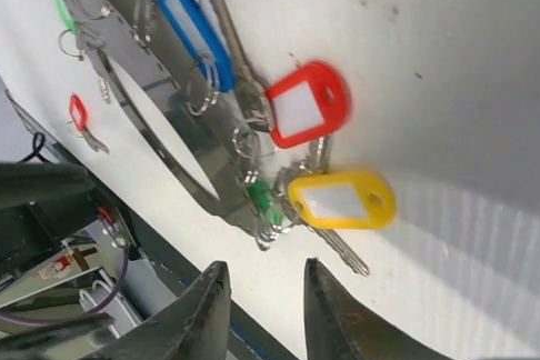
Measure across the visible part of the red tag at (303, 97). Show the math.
True size ≈ 2.1 cm
Edge pixels: (294, 72), (318, 136)
Size in pixels = sqrt((318 - 294)^2 + (136 - 72)^2) = 68 px
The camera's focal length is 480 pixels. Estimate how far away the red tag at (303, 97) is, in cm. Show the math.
Distance = focal length * true size / size in pixels = 480 * 2.1 / 68 = 14.8 cm
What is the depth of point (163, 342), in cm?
8.2
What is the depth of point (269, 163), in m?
0.196
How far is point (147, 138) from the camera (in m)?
0.297
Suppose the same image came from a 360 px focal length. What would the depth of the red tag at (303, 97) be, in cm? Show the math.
Distance = focal length * true size / size in pixels = 360 * 2.1 / 68 = 11.1 cm
